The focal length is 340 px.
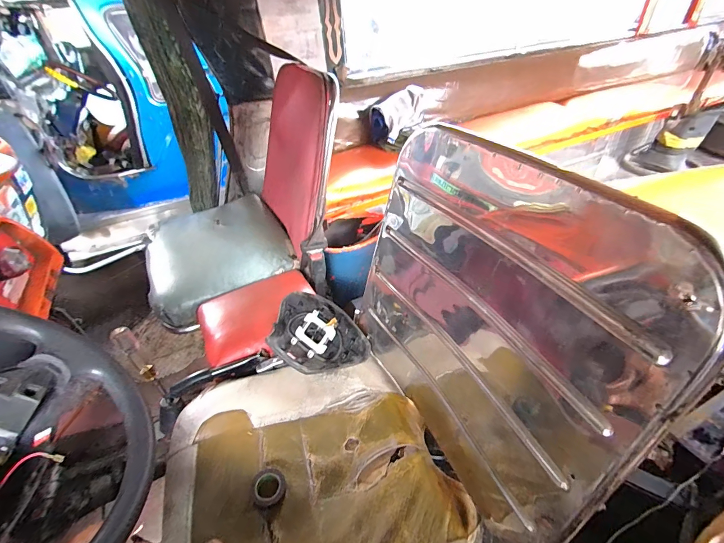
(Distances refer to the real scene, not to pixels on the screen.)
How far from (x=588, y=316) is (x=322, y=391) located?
1.670ft

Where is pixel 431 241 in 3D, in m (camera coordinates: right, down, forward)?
(0.111, -0.048, 0.551)

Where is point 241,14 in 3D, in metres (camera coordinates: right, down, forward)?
(-0.405, -0.865, 1.158)

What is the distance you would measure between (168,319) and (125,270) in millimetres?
619

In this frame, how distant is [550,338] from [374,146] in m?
1.333

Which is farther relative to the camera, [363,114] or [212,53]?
[363,114]

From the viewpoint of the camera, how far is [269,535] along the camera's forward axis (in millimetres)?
496

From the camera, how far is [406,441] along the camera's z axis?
611 mm

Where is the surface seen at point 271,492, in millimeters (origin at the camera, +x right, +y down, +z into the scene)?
(-140, 342, 534)

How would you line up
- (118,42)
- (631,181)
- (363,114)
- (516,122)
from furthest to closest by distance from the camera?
(118,42) → (516,122) → (363,114) → (631,181)

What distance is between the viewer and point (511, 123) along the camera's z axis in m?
1.782

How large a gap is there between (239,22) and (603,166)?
84.46 inches

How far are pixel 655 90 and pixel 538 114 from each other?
861mm

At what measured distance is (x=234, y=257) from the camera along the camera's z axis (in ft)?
3.424

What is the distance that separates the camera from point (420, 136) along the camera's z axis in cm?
54.1

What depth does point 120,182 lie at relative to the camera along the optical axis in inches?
93.83

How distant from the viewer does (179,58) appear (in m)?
1.175

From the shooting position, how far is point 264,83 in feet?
4.272

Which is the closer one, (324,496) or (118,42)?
(324,496)

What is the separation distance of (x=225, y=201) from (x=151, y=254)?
1.505ft

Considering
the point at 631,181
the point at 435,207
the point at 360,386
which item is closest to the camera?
the point at 435,207

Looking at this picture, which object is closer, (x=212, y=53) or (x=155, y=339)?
(x=212, y=53)

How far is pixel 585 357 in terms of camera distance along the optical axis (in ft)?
1.156
